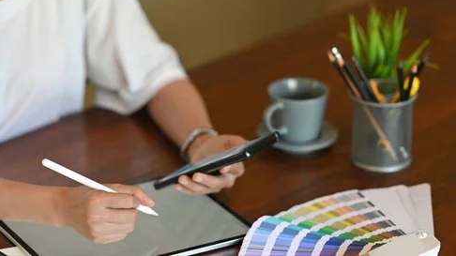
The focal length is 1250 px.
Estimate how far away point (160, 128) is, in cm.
185.4
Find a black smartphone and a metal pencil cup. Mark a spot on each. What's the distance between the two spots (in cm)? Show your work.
Black smartphone: pixel (220, 159), depth ~ 157.1 cm
Metal pencil cup: pixel (382, 133), depth ~ 169.3 cm
Gap in the image plane ~ 22.7 cm
Depth gap = 169.3 - 157.1 = 12.2 cm
Distance = sqrt(gap in the image plane**2 + depth gap**2) = sqrt(22.7**2 + 12.2**2) = 25.8 cm
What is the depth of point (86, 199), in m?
1.495
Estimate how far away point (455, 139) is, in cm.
177.6
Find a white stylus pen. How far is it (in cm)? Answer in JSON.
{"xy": [87, 182], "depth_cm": 147.7}
